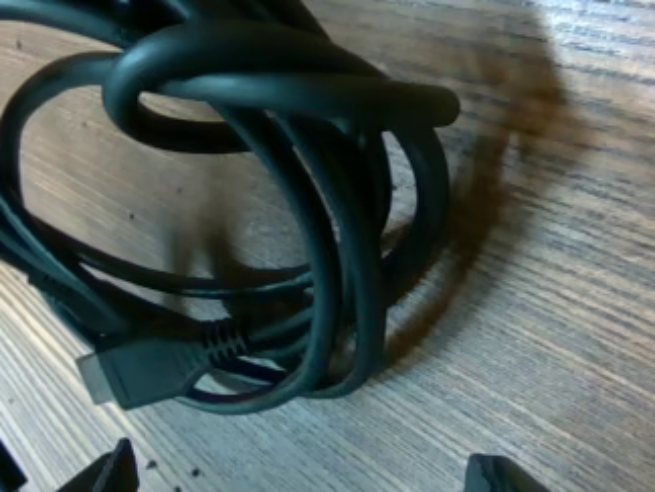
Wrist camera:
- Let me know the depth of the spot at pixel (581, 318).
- 0.114 metres
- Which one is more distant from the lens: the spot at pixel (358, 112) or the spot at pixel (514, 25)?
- the spot at pixel (514, 25)
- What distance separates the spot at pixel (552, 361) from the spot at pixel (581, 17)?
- 0.059 metres
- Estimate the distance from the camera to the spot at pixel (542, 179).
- 0.115 metres
